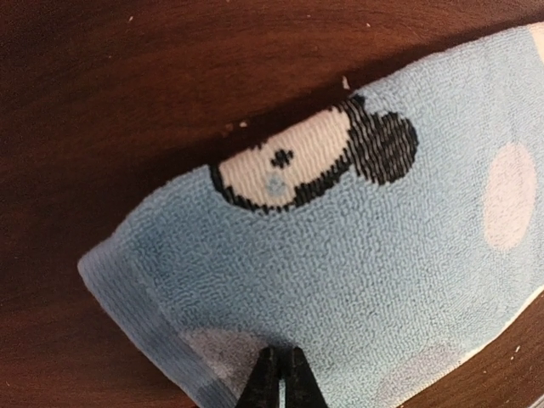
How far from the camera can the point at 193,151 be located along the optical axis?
3.13 inches

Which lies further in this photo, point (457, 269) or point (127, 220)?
point (457, 269)

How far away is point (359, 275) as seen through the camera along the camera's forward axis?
0.301ft

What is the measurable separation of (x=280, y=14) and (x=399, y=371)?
0.472ft

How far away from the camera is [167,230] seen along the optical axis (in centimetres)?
8.1

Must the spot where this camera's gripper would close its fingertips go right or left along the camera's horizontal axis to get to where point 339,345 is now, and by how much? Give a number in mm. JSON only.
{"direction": "right", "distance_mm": 21}

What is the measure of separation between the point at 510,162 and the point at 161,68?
0.139 m

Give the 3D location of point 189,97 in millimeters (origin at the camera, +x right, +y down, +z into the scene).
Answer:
(-26, -34, 76)

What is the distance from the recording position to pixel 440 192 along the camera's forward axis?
9.2 cm

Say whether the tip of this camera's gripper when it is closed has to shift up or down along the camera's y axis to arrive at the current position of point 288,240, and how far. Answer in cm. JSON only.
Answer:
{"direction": "up", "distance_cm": 4.5}

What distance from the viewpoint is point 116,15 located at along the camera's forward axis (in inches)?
2.62

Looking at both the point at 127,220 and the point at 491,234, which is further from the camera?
the point at 491,234

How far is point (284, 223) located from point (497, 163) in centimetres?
9.3

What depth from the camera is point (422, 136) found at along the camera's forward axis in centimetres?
8.7

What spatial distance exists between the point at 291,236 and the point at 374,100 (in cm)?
5.0

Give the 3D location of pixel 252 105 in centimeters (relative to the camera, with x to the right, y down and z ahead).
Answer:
(-0.8, -3.1, 8.0)

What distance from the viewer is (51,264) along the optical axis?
78 millimetres

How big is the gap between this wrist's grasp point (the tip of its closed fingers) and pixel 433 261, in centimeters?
6.7

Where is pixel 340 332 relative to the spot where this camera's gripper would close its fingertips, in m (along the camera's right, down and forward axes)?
(0.021, -0.010, 0.001)

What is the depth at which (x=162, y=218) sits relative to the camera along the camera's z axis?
80 millimetres

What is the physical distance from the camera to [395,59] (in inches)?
3.25

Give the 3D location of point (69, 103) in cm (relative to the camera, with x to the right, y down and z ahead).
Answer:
(-6.7, -3.5, 7.0)

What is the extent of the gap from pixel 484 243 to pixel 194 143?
120 millimetres

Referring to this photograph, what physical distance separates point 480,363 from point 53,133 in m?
0.228
